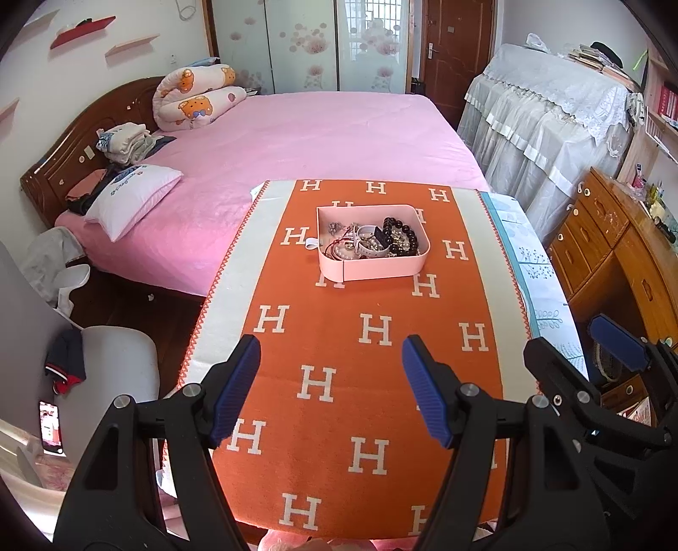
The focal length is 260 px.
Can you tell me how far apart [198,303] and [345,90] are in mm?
2517

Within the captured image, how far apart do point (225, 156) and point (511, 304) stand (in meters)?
1.172

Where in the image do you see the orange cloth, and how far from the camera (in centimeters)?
[339,360], 32.7 centimeters

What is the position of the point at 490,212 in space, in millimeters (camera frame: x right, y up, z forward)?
(369, 126, 522)

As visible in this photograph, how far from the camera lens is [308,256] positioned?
44.8 centimetres

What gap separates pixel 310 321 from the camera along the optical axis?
0.368 m

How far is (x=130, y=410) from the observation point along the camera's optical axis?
5.8 centimetres

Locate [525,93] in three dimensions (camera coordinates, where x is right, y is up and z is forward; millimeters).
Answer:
(1265, 1138, 1066)

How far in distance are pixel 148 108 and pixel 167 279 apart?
1528 mm

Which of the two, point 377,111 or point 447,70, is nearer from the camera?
point 377,111

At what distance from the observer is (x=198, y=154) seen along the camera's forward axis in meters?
1.085

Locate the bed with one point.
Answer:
(318, 136)

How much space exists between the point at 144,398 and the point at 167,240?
19.42 inches

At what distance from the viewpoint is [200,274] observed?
0.768 metres

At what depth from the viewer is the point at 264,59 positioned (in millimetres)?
2082

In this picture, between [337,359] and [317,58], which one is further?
[317,58]

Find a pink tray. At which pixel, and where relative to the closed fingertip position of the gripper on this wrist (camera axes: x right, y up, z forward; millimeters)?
(373,269), offset (62, 30, 262)

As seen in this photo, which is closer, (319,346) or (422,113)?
(319,346)

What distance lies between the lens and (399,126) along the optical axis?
1187 millimetres
